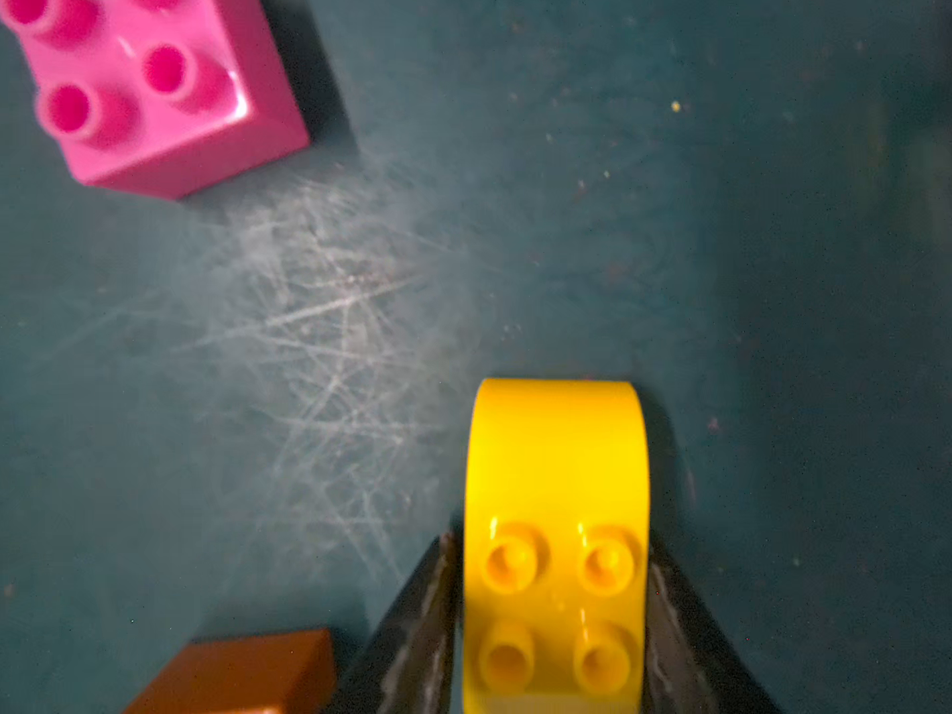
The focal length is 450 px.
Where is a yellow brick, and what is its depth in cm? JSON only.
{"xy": [557, 460], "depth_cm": 8.0}
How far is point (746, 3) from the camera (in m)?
0.091
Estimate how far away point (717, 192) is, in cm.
9.3
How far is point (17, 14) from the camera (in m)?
0.071
